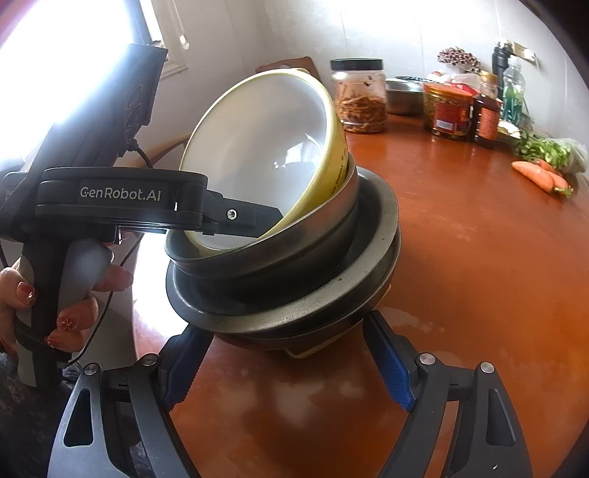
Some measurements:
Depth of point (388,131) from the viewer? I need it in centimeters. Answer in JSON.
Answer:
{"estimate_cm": 34.6}
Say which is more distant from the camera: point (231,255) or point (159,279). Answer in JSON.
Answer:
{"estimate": "point (159,279)"}
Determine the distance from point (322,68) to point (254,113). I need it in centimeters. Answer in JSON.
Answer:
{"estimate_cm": 128.1}
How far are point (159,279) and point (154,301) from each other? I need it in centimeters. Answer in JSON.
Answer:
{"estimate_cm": 2.8}
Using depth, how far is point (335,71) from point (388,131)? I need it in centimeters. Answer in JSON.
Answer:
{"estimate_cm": 14.5}
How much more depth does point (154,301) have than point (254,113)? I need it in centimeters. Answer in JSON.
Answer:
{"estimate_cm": 5.6}
